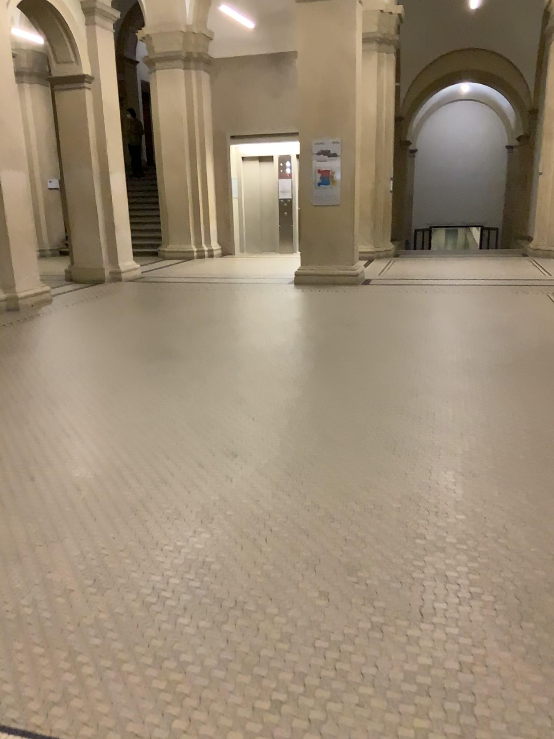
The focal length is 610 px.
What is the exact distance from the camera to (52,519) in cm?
274

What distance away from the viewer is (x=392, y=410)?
13.0ft

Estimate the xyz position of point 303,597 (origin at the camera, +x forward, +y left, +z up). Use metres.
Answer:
(2.17, -0.10, -0.84)

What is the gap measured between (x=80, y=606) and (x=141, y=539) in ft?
1.44

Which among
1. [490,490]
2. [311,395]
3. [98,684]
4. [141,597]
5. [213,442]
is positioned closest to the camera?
[98,684]

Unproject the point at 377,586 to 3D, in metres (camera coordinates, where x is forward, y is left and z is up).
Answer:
(2.22, -0.37, -0.81)

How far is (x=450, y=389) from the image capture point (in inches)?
169

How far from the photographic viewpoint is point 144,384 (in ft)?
15.1

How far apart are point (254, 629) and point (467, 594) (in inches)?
30.0

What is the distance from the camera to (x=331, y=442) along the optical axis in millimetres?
3504

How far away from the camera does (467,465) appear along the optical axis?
3.17m

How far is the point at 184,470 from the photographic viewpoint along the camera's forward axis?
3.19 meters

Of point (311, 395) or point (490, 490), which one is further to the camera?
point (311, 395)

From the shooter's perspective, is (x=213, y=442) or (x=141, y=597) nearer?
(x=141, y=597)

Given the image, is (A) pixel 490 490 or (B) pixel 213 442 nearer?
(A) pixel 490 490

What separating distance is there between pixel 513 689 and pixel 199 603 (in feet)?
3.40

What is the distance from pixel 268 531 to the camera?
2607mm

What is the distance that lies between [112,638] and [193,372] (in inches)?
117

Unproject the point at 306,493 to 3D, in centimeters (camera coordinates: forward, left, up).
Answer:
(292, -14, -63)

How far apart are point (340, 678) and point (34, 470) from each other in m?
2.06

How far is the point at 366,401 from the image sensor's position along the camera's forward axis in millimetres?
4129

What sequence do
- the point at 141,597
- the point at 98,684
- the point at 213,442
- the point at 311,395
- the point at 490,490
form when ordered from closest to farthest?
the point at 98,684 < the point at 141,597 < the point at 490,490 < the point at 213,442 < the point at 311,395

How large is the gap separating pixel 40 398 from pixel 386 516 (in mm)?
2735
